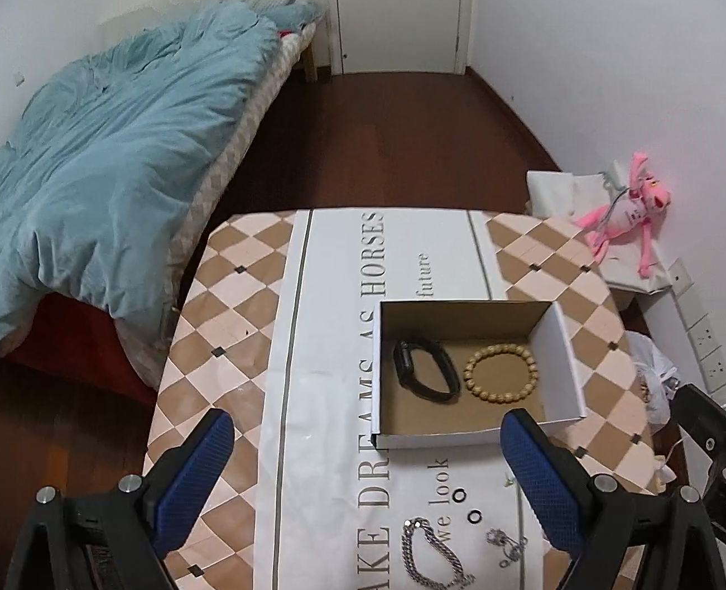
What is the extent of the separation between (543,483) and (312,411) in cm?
27.3

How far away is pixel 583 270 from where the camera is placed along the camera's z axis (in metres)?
0.410

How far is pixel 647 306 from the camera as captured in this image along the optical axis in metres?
0.748

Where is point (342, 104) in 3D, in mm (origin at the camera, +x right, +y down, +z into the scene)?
(-113, -1076, 1716)

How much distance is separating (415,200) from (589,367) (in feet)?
3.149

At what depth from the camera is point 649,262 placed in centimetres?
68.6

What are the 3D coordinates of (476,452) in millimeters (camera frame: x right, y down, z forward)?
(109, 148, 289)

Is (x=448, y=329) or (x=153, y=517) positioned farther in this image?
(x=448, y=329)

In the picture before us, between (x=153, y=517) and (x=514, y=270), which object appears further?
(x=514, y=270)

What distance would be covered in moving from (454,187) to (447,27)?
4.856ft

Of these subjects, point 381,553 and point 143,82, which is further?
point 143,82

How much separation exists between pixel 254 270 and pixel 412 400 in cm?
25.5

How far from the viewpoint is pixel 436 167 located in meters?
1.306

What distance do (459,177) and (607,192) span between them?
0.592m

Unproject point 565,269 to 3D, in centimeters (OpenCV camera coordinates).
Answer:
(27.8, -3.8, 41.2)

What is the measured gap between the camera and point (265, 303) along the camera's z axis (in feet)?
1.302

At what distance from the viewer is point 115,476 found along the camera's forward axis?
649 mm

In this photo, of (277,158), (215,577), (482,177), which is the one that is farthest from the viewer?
(277,158)

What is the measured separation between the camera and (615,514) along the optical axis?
0.049m

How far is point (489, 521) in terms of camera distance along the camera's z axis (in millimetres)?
248

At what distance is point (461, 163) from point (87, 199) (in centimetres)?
132.9

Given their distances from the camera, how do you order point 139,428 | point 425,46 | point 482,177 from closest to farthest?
point 139,428
point 482,177
point 425,46

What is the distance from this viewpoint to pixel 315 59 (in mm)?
1903
